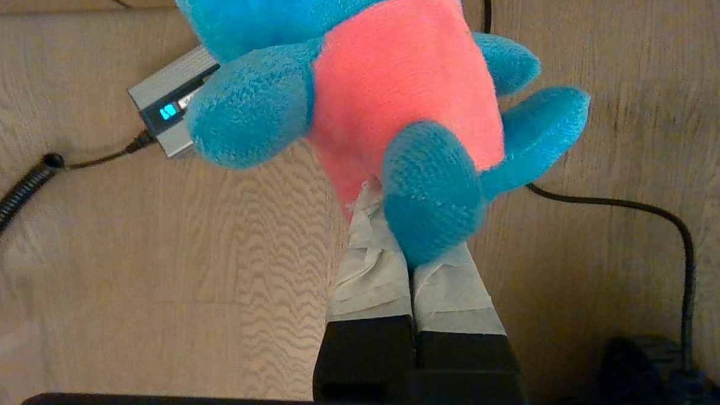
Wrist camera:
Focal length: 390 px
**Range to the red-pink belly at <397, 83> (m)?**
0.12 meters

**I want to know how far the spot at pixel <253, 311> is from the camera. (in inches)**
23 inches

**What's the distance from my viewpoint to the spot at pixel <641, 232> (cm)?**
54 centimeters

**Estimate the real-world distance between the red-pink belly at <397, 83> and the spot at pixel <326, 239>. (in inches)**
18 inches

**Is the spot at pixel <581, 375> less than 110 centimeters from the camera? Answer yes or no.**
Yes

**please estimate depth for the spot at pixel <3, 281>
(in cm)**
60 centimeters

